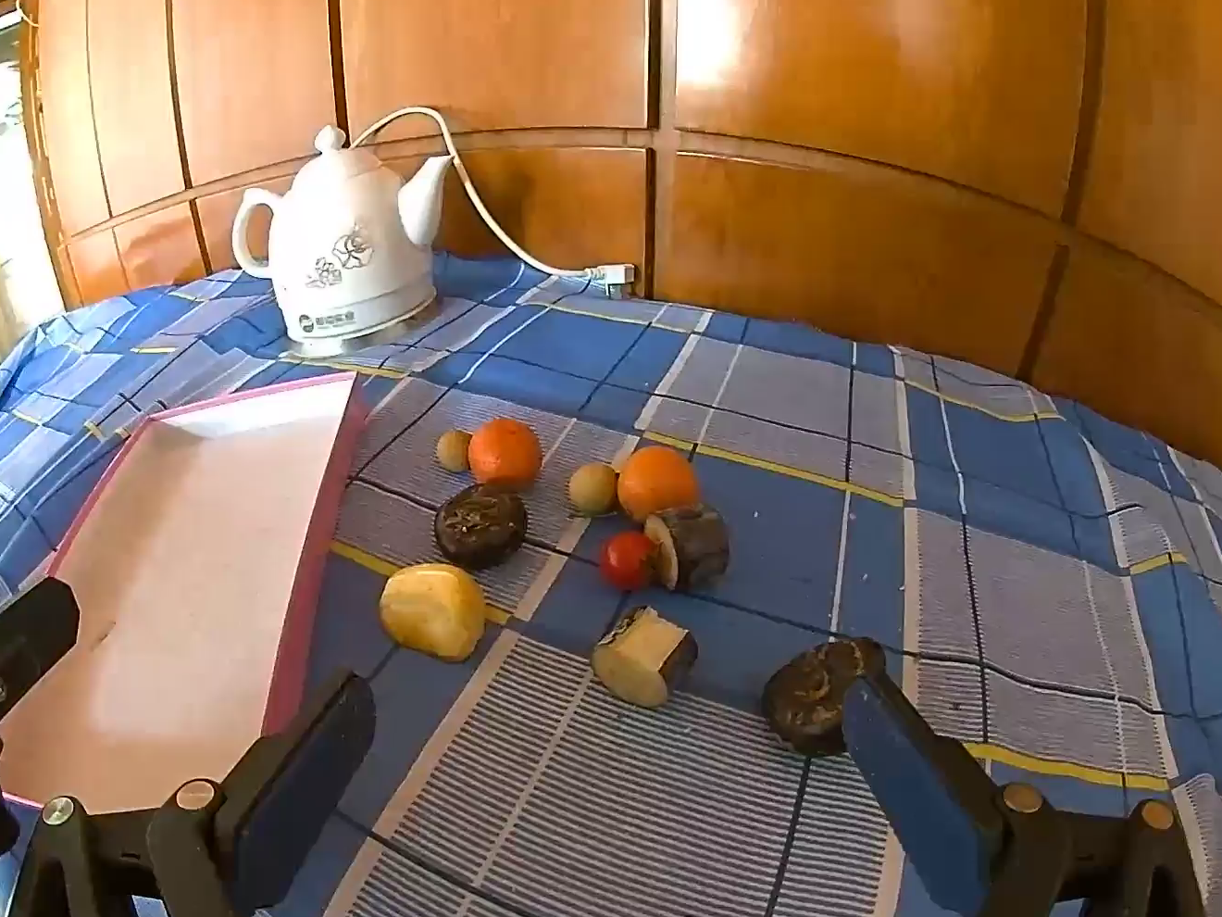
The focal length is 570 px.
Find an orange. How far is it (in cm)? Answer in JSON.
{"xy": [504, 449], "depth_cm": 28.6}
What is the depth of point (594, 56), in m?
0.40
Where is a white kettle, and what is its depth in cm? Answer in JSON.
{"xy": [349, 266], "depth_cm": 39.7}
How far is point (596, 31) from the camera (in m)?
0.38
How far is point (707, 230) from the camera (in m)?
0.48
